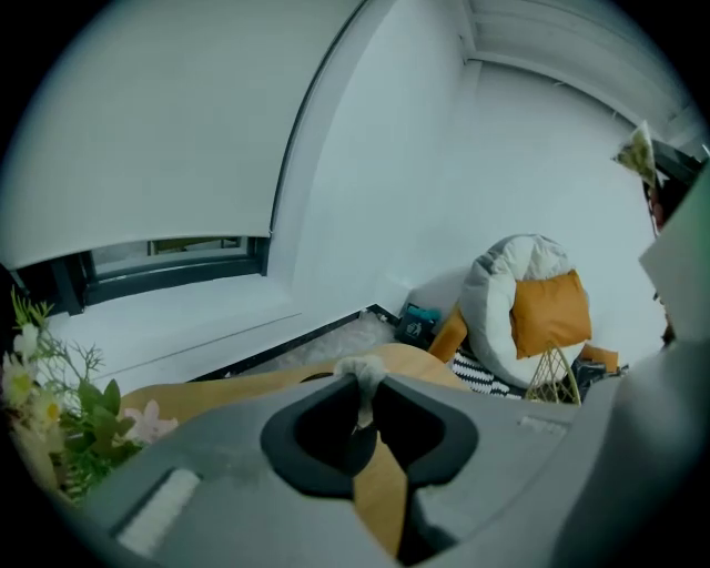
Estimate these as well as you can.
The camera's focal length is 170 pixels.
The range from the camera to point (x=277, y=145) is 0.507 m.
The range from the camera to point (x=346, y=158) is 0.562 m.
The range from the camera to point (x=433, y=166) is 1.118 m.
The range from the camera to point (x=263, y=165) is 0.514 m.
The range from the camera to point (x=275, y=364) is 0.784 m.
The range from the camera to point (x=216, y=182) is 0.422 m.
